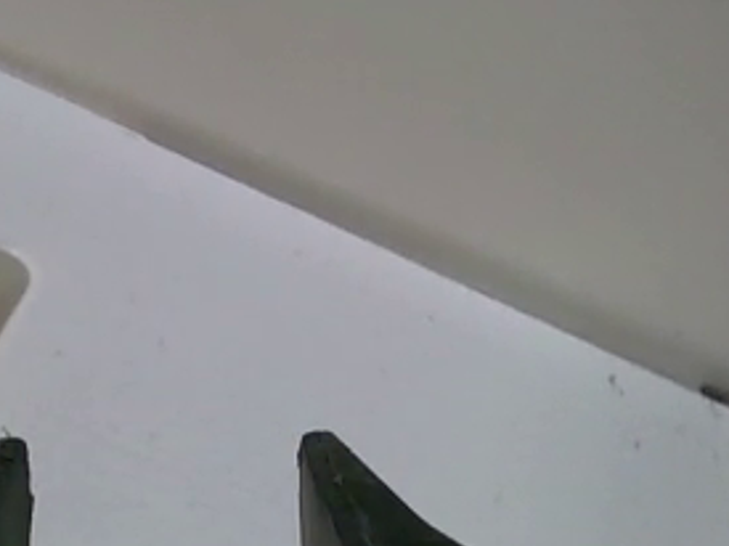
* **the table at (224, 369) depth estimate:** 54 cm.
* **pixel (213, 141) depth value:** 62 cm.
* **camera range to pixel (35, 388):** 48 cm.
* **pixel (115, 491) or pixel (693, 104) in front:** Pixel (115, 491).
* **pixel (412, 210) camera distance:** 64 cm.
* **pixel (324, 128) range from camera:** 60 cm.
